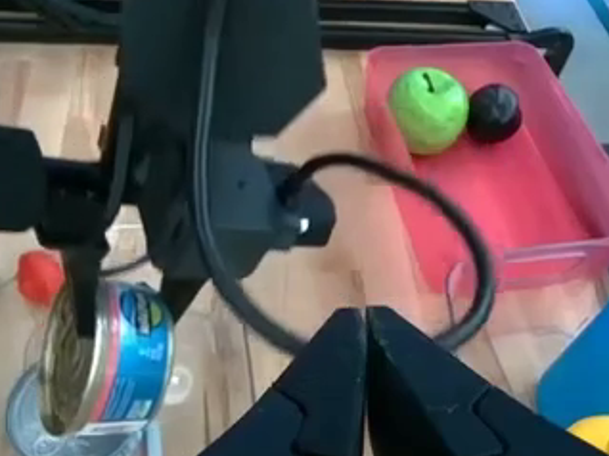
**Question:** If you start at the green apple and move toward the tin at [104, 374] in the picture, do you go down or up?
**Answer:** Down

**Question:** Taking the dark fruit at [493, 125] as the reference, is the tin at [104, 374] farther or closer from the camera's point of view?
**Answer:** Closer

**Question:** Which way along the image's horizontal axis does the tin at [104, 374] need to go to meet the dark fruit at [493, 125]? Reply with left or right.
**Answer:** Right

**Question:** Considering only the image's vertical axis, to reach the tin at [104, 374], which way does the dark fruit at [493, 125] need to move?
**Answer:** Down

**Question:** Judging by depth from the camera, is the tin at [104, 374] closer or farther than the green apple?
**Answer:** Closer

